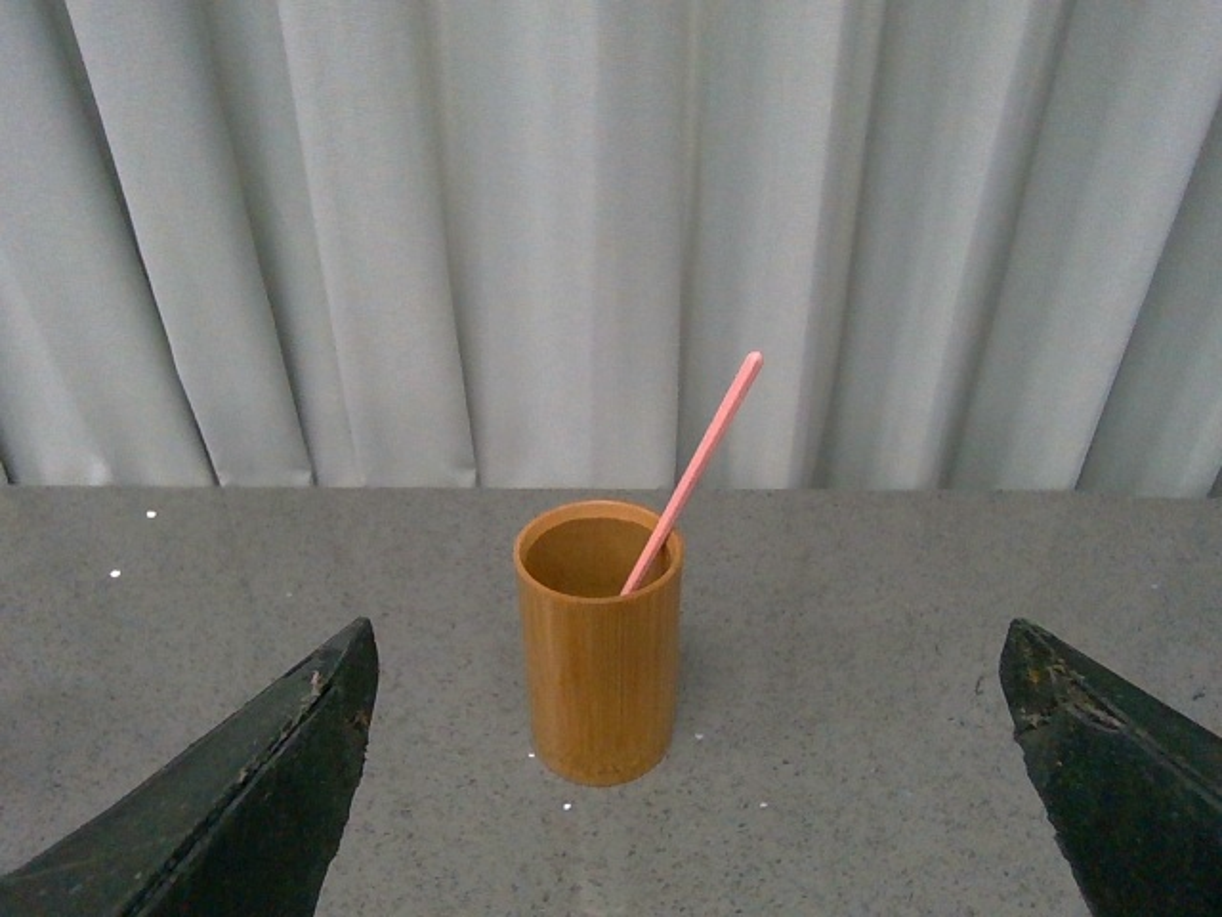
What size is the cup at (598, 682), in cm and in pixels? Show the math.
Physical span ≈ 14.9 cm
Edge pixels: (598, 501), (598, 784)
Span in pixels = 784 − 501 = 283 px
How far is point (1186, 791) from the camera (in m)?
0.071
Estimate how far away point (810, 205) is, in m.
0.535
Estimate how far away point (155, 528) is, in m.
0.602
